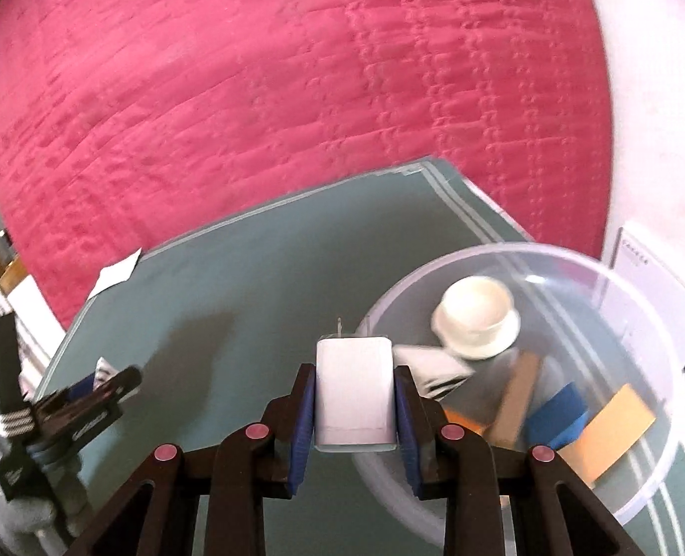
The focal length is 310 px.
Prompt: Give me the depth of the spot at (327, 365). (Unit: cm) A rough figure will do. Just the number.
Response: 12

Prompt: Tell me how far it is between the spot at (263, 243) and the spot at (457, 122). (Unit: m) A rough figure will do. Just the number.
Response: 0.41

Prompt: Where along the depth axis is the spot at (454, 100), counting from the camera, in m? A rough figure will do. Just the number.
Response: 0.47

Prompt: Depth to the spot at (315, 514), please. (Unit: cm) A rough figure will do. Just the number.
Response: 14

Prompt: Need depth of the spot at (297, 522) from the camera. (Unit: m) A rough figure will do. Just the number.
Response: 0.14

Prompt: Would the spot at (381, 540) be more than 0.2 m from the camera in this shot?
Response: no

